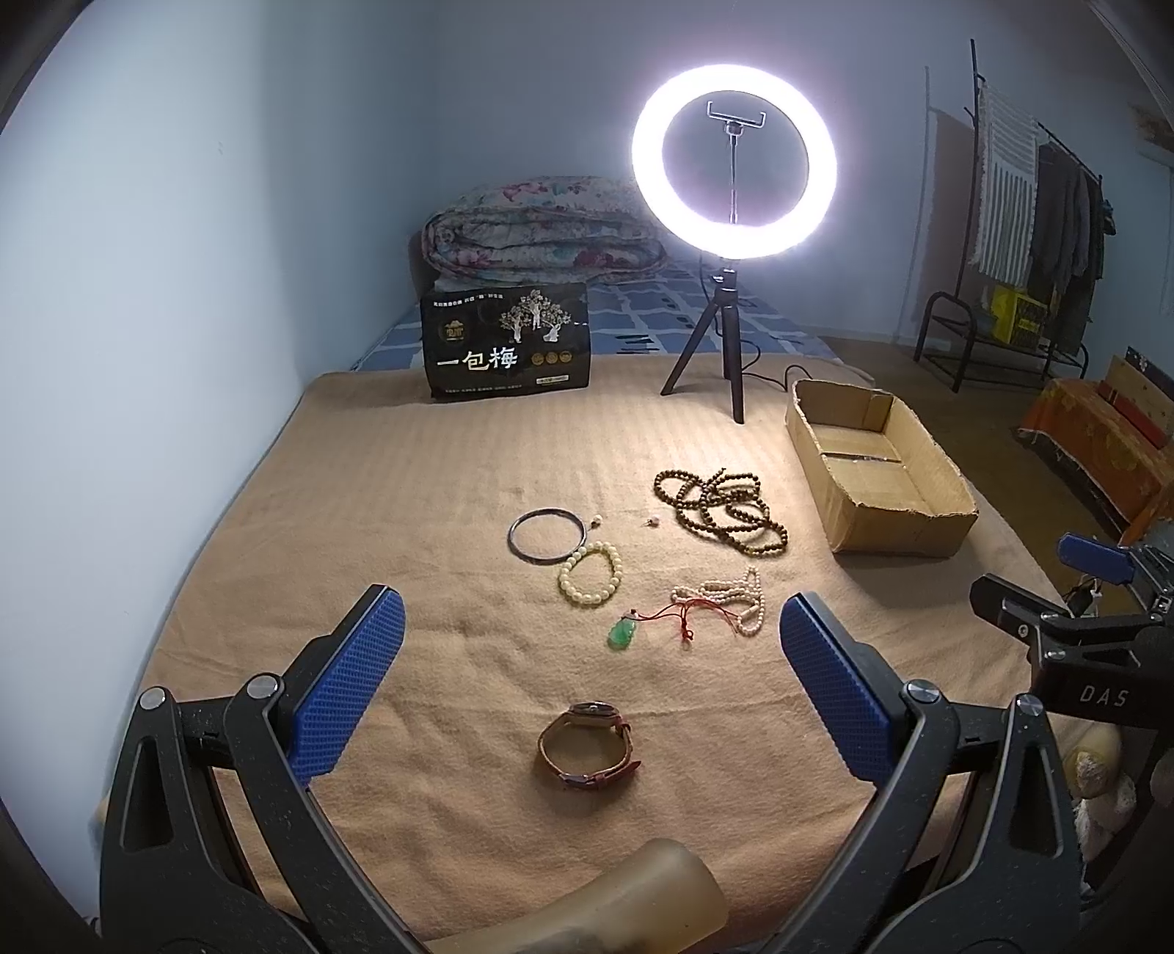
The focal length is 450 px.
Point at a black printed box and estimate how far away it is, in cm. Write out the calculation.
Pixel: (491, 343)
Edge pixels: (423, 347), (589, 335)
Apparent size = √((589 − 423)² + (347 − 335)²) = 166 px
Actual size ≈ 23.2 cm
Distance from the camera = focal length × actual size / apparent size = 450 × 23.2 / 166 = 62.9 cm
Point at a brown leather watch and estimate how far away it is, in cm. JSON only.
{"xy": [585, 713], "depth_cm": 25.4}
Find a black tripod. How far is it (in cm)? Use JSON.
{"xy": [723, 299], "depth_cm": 55.4}
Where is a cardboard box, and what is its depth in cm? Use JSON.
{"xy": [886, 492], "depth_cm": 44.2}
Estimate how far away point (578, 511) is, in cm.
43.8
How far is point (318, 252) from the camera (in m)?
0.635
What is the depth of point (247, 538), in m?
0.384
